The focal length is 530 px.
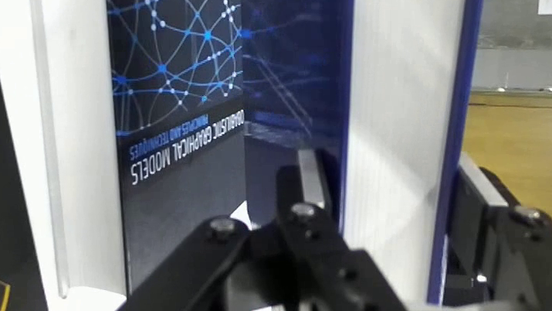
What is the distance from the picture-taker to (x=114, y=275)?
0.30m

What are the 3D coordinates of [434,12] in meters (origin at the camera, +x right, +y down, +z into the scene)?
(0.041, -0.037, 0.134)

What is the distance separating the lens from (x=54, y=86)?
275 millimetres

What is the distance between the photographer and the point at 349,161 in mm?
148

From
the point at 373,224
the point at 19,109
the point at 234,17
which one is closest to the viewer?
the point at 373,224

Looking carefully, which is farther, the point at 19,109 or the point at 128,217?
the point at 128,217

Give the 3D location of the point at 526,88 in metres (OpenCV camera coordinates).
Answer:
(1.648, -0.441, 3.440)

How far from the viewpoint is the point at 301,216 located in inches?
4.79

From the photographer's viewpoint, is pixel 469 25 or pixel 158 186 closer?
pixel 469 25

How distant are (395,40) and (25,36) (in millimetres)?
203

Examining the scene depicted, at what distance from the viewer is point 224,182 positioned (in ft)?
1.34

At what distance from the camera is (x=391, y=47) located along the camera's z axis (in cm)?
13.7

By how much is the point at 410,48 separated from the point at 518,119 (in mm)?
3704

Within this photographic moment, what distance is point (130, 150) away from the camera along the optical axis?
0.28 metres

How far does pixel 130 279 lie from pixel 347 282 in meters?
0.23

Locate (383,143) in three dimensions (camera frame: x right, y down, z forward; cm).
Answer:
(3.0, -0.3, 14.7)

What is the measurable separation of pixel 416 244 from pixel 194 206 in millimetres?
226

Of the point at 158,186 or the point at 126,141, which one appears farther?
the point at 158,186

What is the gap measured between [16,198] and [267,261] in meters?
0.20

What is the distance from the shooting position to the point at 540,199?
361.8cm

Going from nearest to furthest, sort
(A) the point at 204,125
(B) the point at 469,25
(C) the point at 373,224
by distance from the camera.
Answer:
(B) the point at 469,25, (C) the point at 373,224, (A) the point at 204,125

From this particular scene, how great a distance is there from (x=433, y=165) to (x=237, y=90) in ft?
0.94

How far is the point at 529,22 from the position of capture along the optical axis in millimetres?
2843
